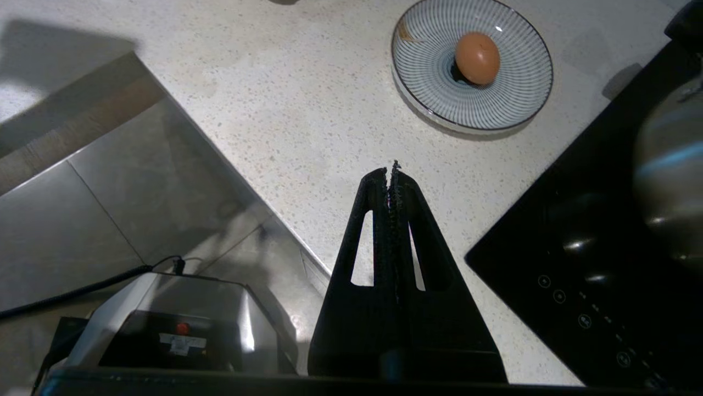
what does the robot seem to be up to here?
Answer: probably handling an egg in a kitchen
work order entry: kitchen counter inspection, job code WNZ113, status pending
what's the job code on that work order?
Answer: the job code is WNZ113.
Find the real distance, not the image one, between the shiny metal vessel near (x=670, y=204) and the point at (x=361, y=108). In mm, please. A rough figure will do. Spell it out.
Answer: Two hundred ninety-three millimetres.
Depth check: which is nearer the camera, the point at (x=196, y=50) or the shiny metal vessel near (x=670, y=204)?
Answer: The shiny metal vessel near (x=670, y=204).
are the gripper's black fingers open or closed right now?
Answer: closed, or nearly so
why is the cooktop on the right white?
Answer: it isn't, it's black
